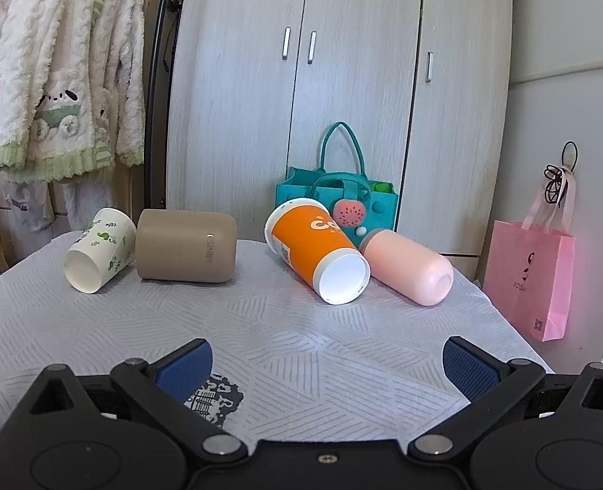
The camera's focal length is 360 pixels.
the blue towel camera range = Not in view.
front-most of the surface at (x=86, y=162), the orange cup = The orange cup.
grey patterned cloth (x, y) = (x=274, y=324)
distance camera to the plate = Plate not found.
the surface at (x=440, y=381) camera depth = 250 millimetres.
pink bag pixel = (x=532, y=281)
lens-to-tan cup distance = 343 millimetres.
